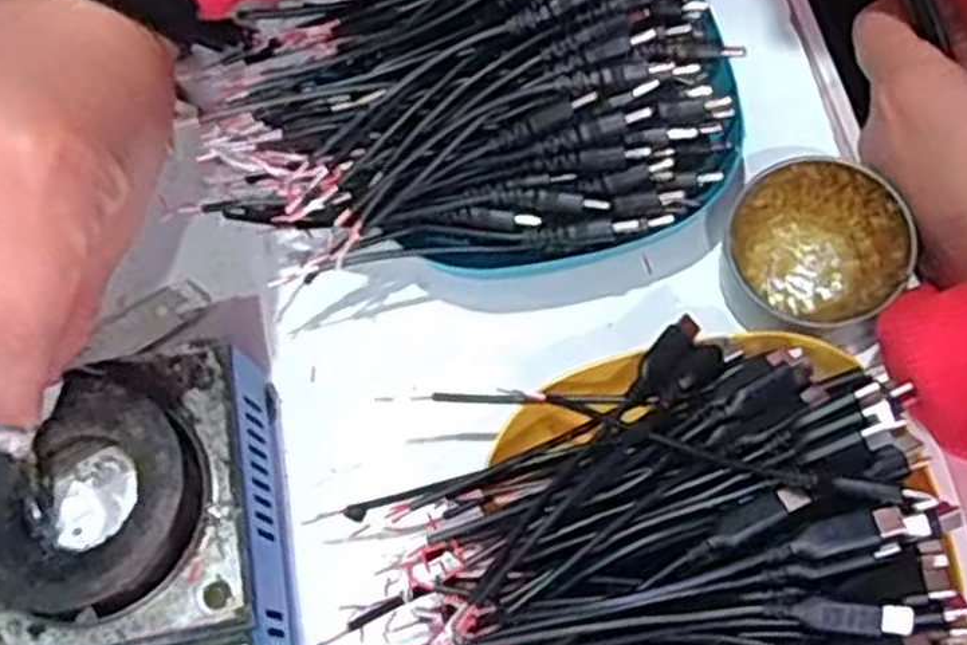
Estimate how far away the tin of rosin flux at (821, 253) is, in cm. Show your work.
Endpoints: (724, 253), (918, 253)
Physical size: about 7.0 cm
Size in pixels = 918 - 724 = 194 px
Focal length: about 980 px
Distance from the camera = focal length * physical size / size in pixels = 980 * 7.0 / 194 = 35.4 cm
